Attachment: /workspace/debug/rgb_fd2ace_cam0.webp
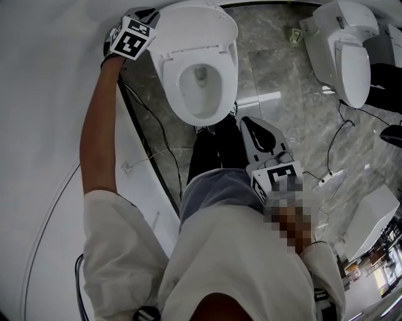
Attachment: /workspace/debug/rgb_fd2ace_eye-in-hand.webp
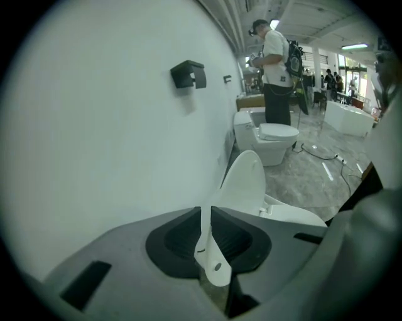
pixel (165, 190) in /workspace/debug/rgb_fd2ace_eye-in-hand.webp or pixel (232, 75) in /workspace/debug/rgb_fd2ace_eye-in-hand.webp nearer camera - pixel (165, 190) in /workspace/debug/rgb_fd2ace_eye-in-hand.webp
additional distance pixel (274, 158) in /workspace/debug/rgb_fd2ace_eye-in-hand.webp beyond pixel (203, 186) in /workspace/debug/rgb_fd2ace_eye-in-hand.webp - 0.358 meters
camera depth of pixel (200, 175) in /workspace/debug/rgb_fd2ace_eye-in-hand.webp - 0.610 meters
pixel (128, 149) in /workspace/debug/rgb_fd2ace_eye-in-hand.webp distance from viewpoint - 0.232 meters
